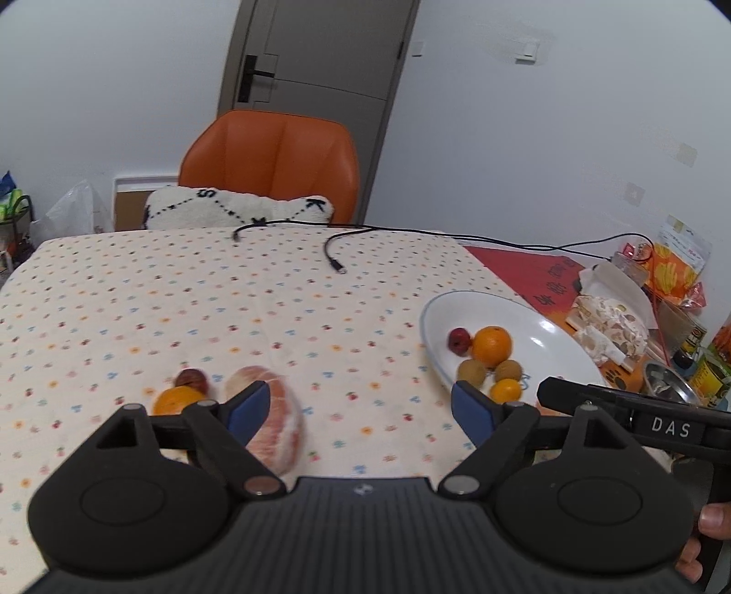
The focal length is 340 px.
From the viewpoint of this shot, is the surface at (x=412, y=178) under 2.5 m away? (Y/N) Y
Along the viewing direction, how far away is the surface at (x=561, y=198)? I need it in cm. 85.4 cm
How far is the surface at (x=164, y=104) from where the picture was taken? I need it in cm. 114.2 cm
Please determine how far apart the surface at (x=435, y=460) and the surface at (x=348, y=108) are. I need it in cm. 171.4 cm
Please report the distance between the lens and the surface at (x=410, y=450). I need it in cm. 22.3 cm
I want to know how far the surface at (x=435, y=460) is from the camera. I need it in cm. 21.9 cm
